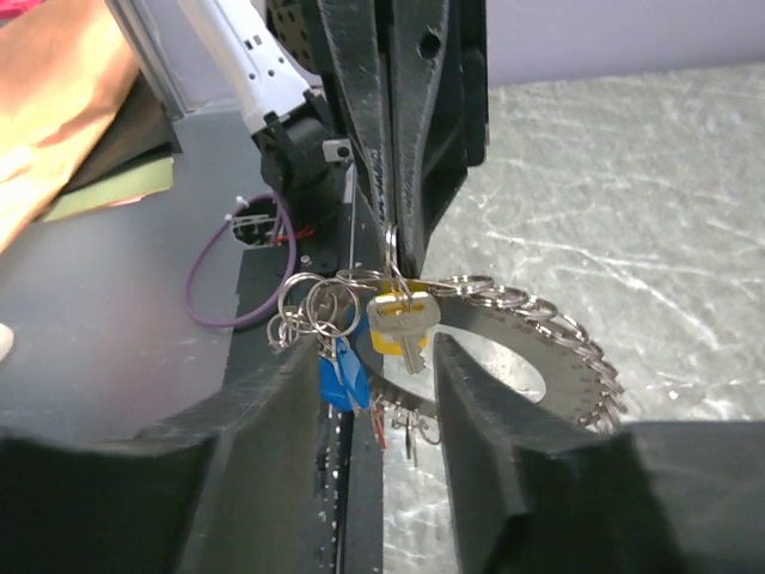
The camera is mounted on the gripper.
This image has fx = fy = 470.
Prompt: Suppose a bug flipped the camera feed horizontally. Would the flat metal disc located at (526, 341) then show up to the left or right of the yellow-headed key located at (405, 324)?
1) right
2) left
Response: 2)

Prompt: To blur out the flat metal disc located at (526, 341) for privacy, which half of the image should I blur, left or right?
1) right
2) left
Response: 1)

